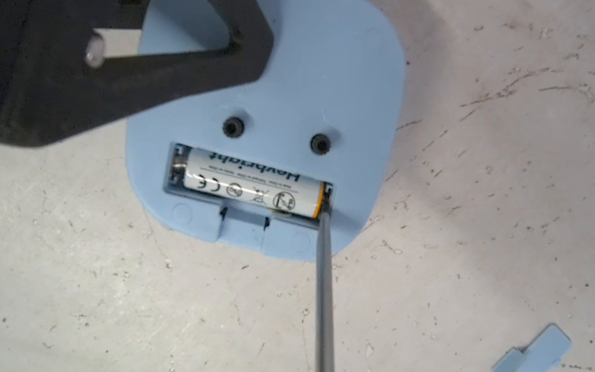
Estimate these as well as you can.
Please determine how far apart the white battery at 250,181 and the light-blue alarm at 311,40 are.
Around 0.048 meters.
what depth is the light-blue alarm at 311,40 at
0.148 meters.
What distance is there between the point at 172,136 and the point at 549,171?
Just about 0.164 meters.
